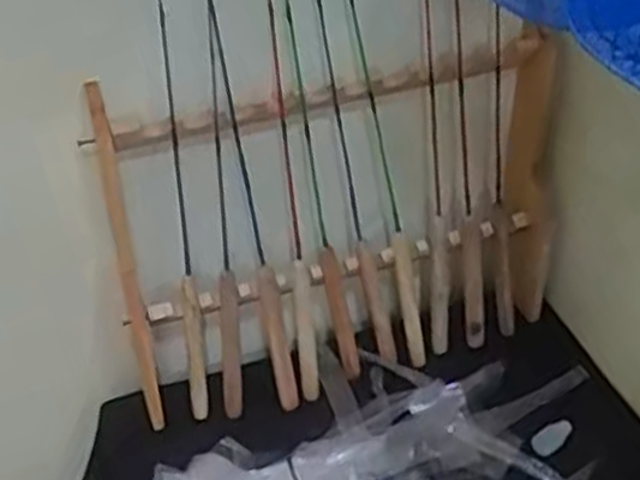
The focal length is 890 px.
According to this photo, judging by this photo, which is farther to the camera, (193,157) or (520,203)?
(520,203)

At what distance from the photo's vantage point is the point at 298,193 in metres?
0.91

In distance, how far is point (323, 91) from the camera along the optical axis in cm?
86.6

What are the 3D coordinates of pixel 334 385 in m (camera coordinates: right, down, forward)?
(0.016, 0.161, 0.988)

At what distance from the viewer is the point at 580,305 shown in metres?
1.01

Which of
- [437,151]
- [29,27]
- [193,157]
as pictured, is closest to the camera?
[29,27]

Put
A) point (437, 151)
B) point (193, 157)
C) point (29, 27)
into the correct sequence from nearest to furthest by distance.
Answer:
1. point (29, 27)
2. point (193, 157)
3. point (437, 151)

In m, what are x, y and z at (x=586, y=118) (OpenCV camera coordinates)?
(0.276, -0.126, 0.930)

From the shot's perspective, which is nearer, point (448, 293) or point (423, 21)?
point (423, 21)

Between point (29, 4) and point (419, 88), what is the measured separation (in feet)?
1.51

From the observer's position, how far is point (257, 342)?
3.453ft

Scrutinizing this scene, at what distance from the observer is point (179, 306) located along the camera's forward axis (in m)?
0.90

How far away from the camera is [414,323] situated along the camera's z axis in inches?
39.25

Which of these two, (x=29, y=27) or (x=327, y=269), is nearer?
(x=29, y=27)

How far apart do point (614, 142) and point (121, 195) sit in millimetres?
501

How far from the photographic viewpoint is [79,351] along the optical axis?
905 mm

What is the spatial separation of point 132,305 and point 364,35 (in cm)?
34.7

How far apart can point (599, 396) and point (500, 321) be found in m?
0.14

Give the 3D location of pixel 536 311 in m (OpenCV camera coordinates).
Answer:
(0.251, 0.083, 1.041)

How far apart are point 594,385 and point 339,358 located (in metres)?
0.28

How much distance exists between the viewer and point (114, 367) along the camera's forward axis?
943mm

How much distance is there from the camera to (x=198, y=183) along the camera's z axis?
0.88 m

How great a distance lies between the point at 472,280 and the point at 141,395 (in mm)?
393
